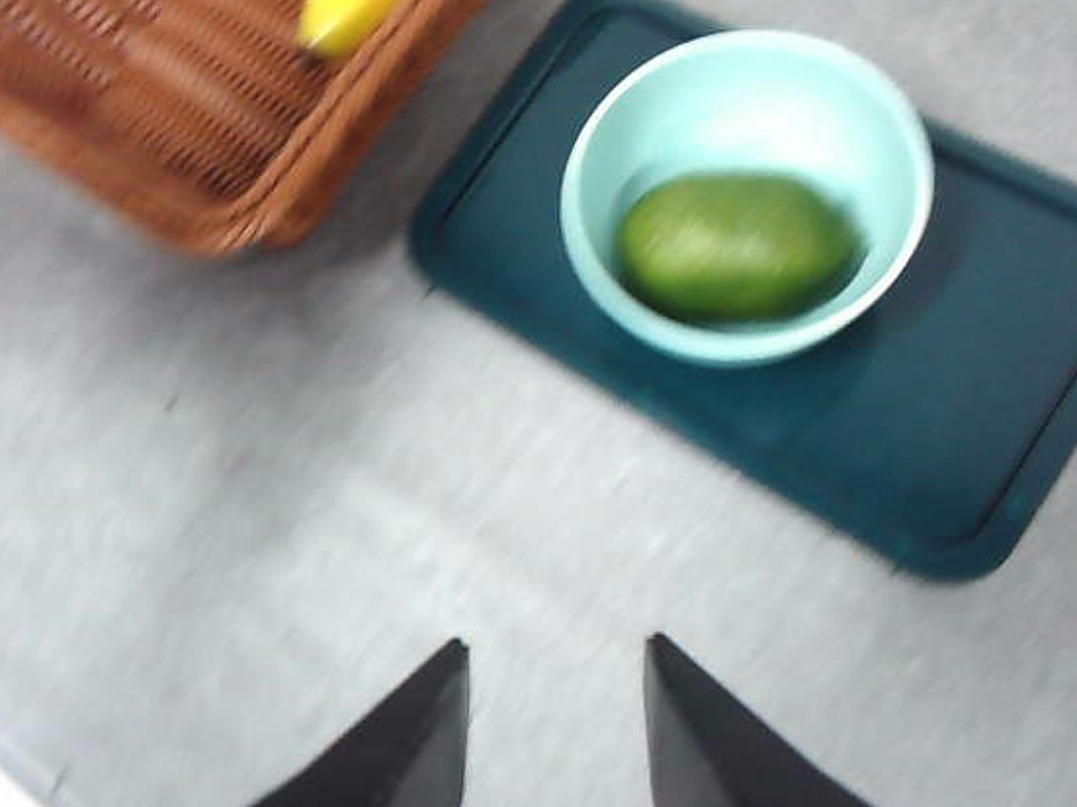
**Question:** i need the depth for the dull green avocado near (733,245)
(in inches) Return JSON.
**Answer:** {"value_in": 11.9}

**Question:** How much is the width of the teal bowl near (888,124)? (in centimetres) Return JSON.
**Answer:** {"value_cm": 12.3}

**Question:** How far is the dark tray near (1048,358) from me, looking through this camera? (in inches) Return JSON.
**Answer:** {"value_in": 12.7}

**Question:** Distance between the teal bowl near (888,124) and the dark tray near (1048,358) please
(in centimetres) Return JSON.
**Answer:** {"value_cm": 10.5}

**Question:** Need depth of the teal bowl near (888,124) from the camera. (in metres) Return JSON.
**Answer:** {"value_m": 0.300}

